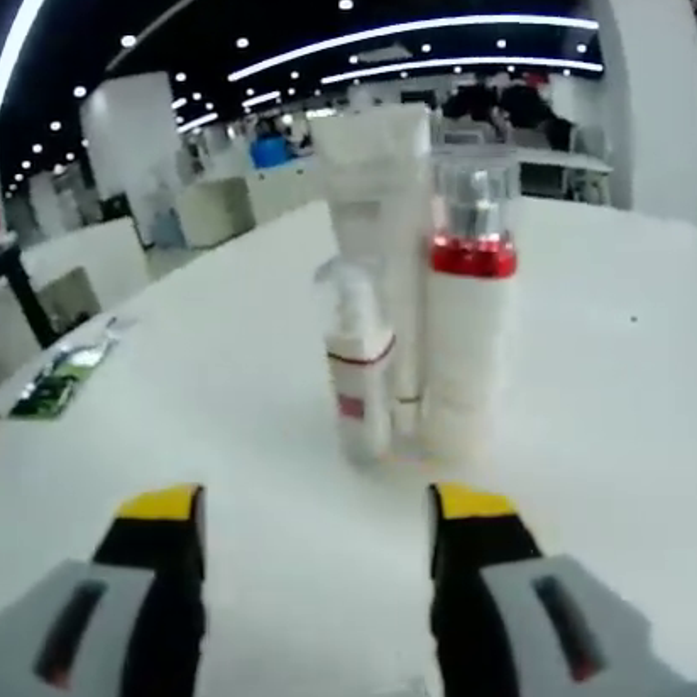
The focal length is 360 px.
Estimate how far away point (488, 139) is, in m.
2.564
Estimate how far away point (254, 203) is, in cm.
288.7
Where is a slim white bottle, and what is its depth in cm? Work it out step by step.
Pixel: (359, 340)
Edge pixels: (329, 363), (390, 356)
Size in pixels = sqrt((390 - 329)**2 + (363 - 356)**2) = 61 px
True size ~ 2.8 cm
Depth = focal length * true size / size in pixels = 360 * 2.8 / 61 = 16.5 cm
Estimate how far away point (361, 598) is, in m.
0.129
